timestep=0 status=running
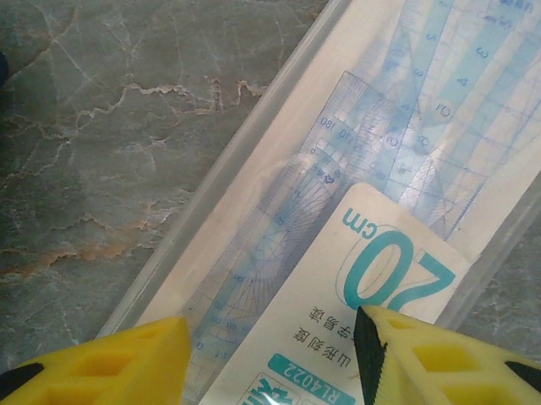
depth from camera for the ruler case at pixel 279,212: 9.3 cm
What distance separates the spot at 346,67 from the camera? 9.5 cm
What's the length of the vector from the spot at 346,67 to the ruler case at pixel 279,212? 4.5 cm
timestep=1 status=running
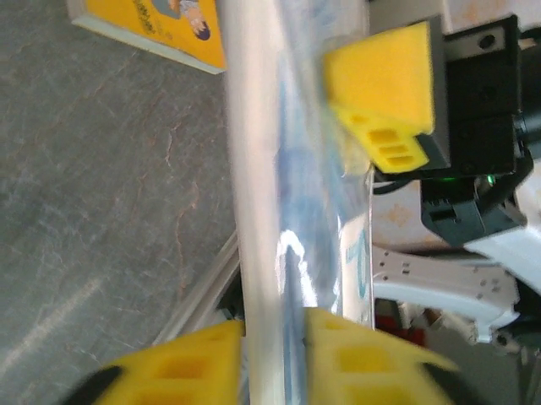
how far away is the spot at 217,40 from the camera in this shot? 45.8 cm
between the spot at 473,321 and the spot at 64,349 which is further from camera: The spot at 473,321
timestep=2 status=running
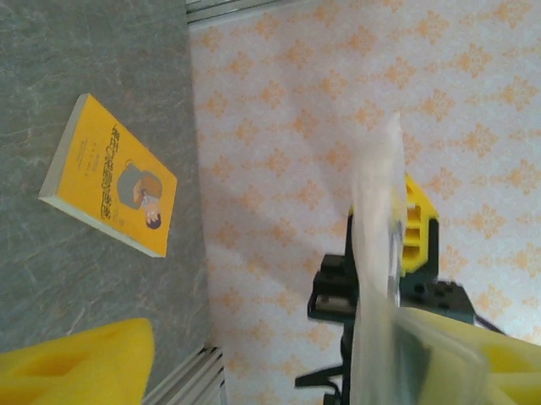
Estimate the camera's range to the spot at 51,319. 34.6 cm
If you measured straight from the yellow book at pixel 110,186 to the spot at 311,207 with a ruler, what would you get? 37.8 cm
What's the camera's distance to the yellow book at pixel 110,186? 41.6 cm
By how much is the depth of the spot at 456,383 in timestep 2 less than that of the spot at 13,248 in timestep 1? 17.7 cm
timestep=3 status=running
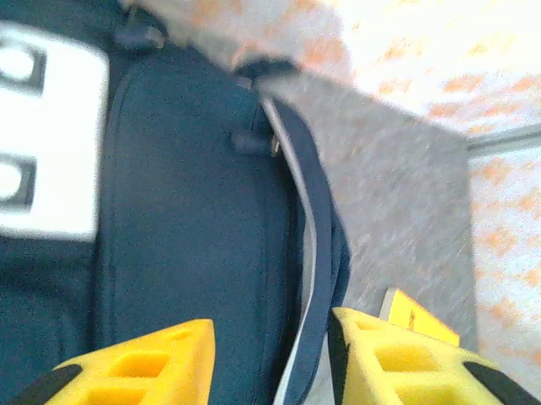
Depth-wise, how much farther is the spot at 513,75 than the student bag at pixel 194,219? 24.7 cm
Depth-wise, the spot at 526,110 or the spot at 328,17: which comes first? The spot at 328,17
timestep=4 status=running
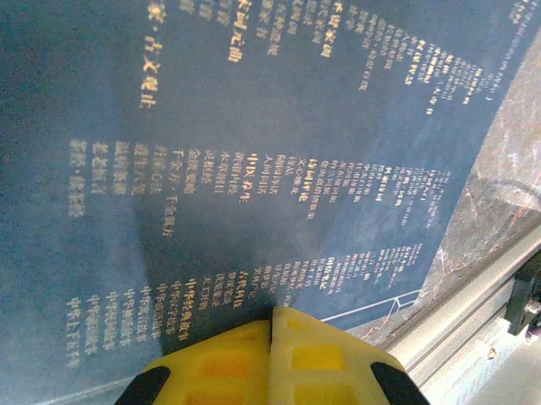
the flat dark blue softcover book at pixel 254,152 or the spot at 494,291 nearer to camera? The flat dark blue softcover book at pixel 254,152
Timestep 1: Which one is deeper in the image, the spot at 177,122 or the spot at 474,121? The spot at 177,122
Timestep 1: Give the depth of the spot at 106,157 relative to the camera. 31.3 cm
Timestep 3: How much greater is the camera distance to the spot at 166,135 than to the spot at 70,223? 3.3 cm
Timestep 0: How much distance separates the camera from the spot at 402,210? 9.4 cm
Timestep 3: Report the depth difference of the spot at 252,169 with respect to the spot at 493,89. -25.8 cm
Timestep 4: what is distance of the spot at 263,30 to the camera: 6.3 cm
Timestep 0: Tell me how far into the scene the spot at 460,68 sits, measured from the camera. 9.6 cm
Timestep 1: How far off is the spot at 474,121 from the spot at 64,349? 31.8 cm
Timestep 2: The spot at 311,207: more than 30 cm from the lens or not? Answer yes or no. Yes
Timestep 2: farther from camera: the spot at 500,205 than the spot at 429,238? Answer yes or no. Yes
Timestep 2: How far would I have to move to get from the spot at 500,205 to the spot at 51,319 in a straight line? 67.9 cm
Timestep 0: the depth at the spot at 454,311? 9.5 cm
